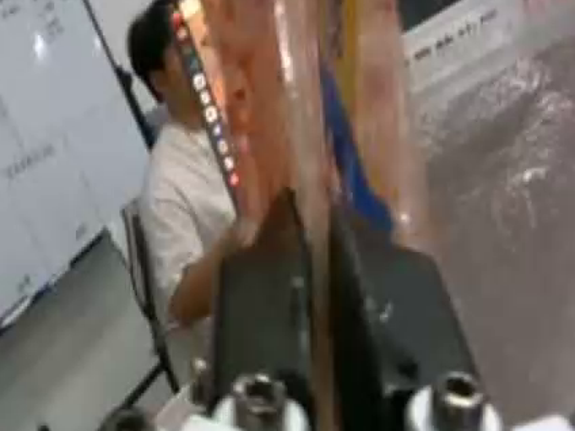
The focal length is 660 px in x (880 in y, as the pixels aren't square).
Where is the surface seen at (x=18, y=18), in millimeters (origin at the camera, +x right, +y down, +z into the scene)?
(-1183, -649, 2847)

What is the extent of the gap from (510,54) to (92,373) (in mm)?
2924

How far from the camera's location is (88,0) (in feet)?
10.313

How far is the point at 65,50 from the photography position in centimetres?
300.6

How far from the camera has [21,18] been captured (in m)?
2.855

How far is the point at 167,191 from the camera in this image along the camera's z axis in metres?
1.930

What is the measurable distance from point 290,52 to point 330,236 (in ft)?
0.094

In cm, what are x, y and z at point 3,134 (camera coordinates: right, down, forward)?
(-120.2, -25.6, 272.7)

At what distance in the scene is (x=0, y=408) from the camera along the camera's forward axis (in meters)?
2.659

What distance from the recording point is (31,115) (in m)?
2.838

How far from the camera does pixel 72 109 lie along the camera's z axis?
3003 millimetres

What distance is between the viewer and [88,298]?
302.9cm

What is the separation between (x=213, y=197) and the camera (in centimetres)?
193.4

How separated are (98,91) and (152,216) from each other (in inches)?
54.17

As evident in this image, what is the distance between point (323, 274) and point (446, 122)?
0.709 ft

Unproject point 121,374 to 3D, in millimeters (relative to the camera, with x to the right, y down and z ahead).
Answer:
(-798, 571, 3099)

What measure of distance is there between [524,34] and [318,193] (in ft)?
0.699
